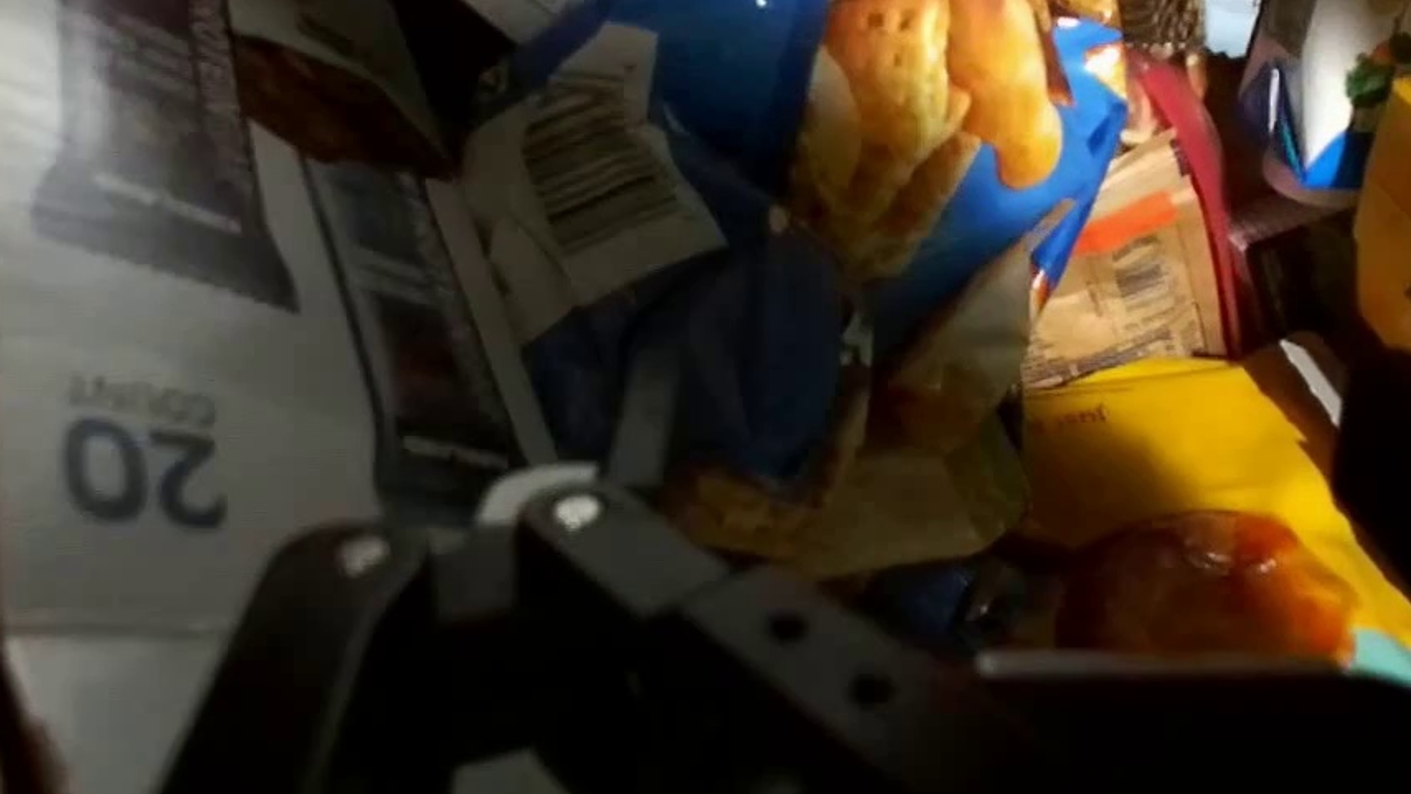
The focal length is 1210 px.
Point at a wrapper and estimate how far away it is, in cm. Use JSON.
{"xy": [794, 137], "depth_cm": 21.2}
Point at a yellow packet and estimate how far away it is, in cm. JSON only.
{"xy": [1175, 484], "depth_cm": 28.3}
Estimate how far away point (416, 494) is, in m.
0.165
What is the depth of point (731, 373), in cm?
20.6
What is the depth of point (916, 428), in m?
0.239
